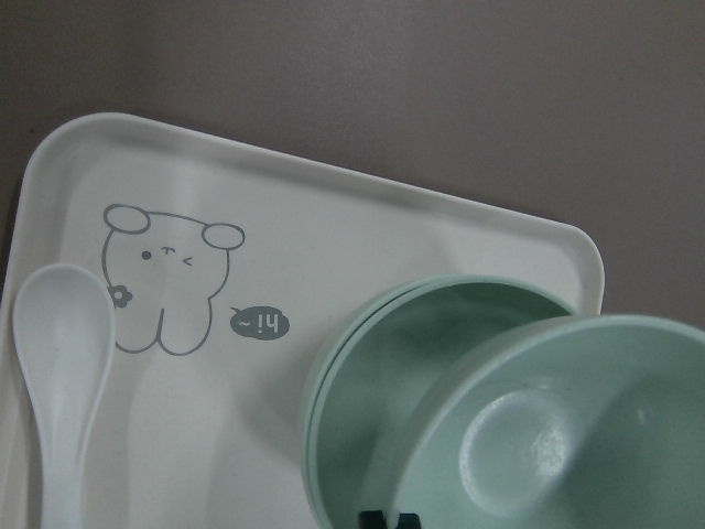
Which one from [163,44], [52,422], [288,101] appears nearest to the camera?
[52,422]

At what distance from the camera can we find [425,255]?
27.9 cm

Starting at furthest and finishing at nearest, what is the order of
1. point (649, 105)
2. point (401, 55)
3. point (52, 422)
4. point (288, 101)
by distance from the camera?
point (649, 105), point (401, 55), point (288, 101), point (52, 422)

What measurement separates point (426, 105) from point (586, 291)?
15.3 centimetres

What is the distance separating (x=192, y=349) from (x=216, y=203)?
0.068 m

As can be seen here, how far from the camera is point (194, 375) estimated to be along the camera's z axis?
235 mm

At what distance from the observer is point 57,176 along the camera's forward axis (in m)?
0.209

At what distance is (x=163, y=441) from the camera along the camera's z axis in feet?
0.756

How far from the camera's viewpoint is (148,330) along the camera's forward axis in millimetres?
226

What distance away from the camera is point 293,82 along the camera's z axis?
249 millimetres

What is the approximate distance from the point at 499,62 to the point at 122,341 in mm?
248

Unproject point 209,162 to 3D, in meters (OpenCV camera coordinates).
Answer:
(-0.065, -0.048, 0.233)

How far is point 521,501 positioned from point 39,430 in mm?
197

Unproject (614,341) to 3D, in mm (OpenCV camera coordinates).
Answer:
(94, 26, 184)

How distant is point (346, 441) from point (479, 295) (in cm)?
8.7

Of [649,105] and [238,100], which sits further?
[649,105]

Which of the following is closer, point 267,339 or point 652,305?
point 267,339

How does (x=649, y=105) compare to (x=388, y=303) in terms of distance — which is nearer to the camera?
(x=388, y=303)

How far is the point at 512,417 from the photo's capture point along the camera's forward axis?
0.691 feet

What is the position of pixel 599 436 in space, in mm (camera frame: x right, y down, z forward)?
(101, 69, 209)

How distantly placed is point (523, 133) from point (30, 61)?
9.89 inches

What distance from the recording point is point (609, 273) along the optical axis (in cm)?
33.5

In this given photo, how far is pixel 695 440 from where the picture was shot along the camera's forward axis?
0.191 metres
